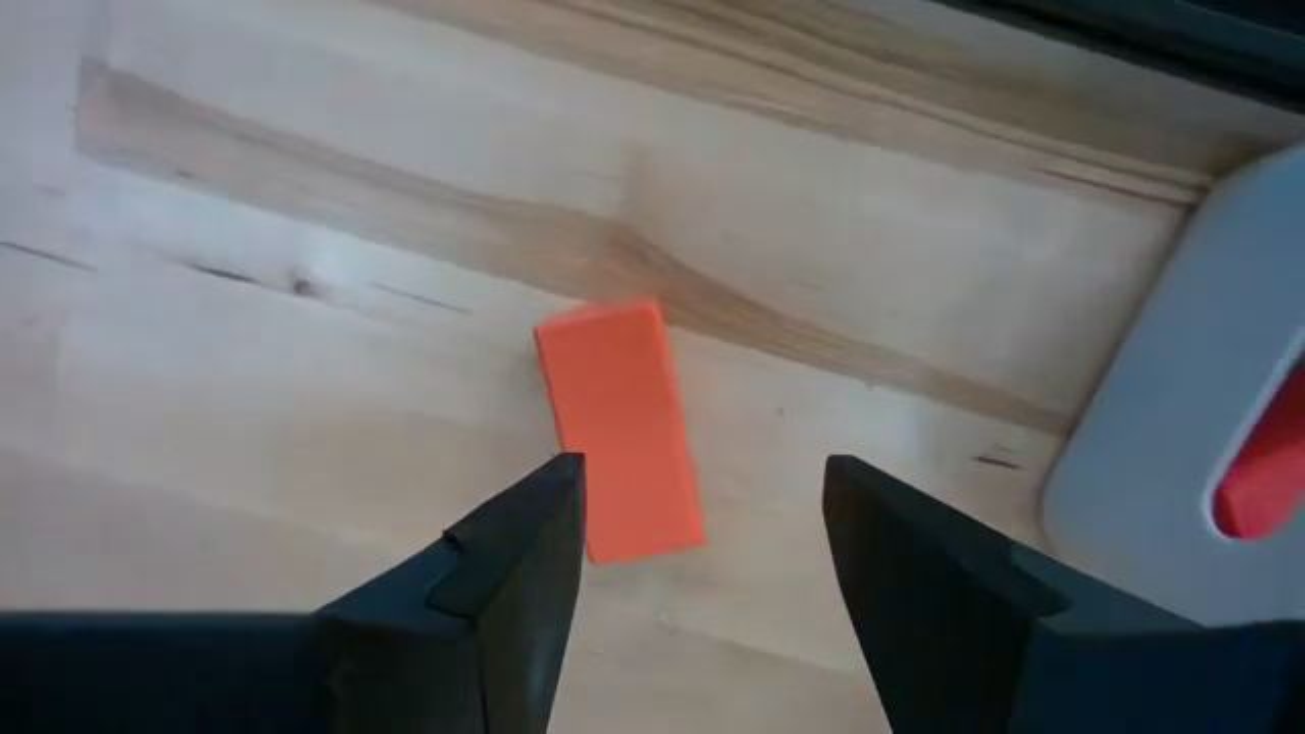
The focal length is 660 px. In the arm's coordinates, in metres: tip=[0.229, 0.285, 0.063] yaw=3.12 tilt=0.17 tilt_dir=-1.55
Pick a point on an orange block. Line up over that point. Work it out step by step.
Orange block: at (604, 349)
Where the gripper would land: (697, 395)
Error right in the image ≈ -0.022 m
Error up in the image ≈ 0.017 m
Image right, in the arm's axes = (cos(yaw), sin(yaw)) = (cos(3.12), sin(3.12)) = (-1.000, 0.022)
Image up, in the arm's axes = (-sin(yaw), cos(yaw)) = (-0.022, -1.000)
Move = error right · image right + error up · image up = -0.022 · (-1.000, 0.022) + 0.017 · (-0.022, -1.000) = (0.022, -0.017) m
New position = tip + move = (0.229, 0.285) + (0.022, -0.017) = (0.251, 0.268) m
Distance to move = √(0.022² + (-0.017)²) = 0.028 m
Lined up before the move (within 0.02 m)? 0.028 ≥ 0.02, so no
